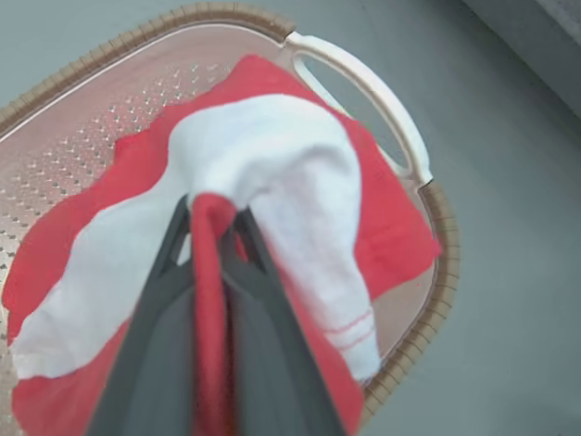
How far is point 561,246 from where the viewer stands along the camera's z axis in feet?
1.429

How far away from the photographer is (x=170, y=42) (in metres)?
0.259

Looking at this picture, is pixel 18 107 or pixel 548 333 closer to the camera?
pixel 18 107

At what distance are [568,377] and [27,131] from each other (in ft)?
1.497

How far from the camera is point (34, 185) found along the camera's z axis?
278mm

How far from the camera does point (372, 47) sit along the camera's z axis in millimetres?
434

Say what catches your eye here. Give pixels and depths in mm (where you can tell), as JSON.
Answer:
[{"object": "clothing", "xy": [271, 150]}, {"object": "basket", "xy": [3, 122], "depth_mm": 218}]

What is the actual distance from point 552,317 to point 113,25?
46.6 centimetres

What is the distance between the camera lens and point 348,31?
433mm

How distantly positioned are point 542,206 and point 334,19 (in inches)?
10.04

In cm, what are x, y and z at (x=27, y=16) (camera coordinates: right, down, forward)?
(-24.4, -18.7, 37.4)

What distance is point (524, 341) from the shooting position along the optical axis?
41.5 cm

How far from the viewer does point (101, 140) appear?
0.292 meters

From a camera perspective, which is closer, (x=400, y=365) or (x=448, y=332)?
(x=400, y=365)

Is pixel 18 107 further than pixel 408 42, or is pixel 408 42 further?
pixel 408 42

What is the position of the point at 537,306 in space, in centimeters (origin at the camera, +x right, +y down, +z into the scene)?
(20.7, 7.4, 42.3)

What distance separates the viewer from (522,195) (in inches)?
17.19

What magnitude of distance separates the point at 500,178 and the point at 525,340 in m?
0.139
